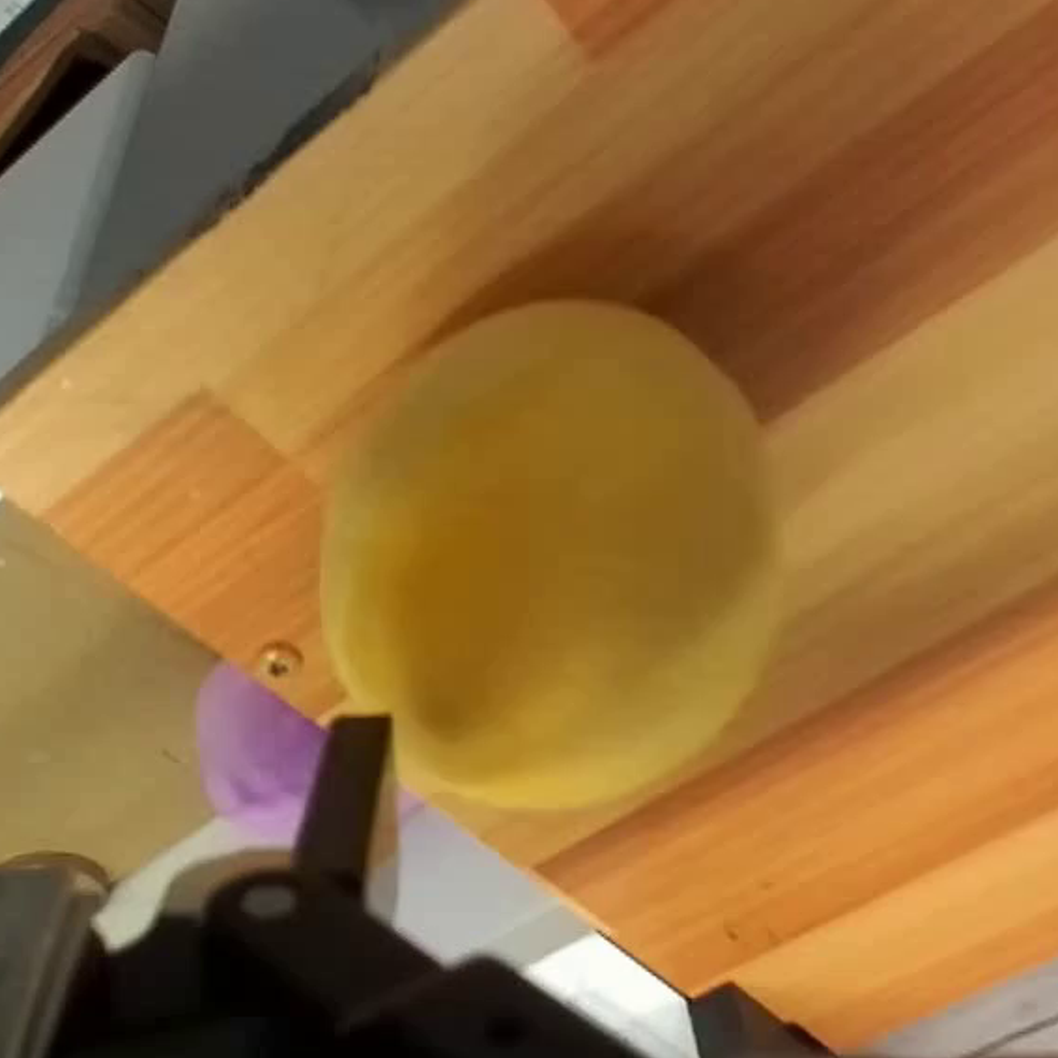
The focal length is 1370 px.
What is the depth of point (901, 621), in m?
0.238
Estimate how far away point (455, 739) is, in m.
0.171
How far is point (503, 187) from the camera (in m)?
0.181
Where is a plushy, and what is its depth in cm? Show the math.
Pixel: (548, 557)
Edge pixels: (537, 304), (561, 813)
Apparent size = sqrt((561 - 537)**2 + (813 - 304)**2) = 510 px
Real size ~ 6.6 cm
Depth = focal length * real size / apparent size = 1370 * 6.6 / 510 = 17.7 cm
